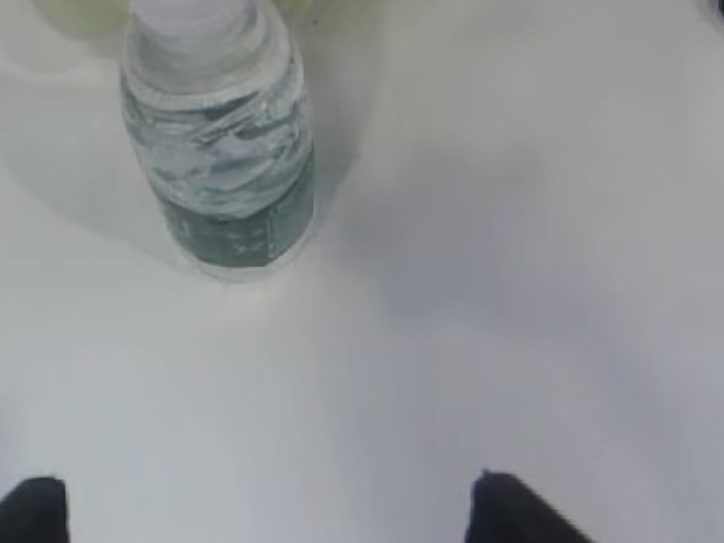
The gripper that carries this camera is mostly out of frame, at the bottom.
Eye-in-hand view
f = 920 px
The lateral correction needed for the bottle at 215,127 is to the left.
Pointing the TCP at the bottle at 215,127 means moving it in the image up.
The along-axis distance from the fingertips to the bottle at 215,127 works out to 15.4 cm.
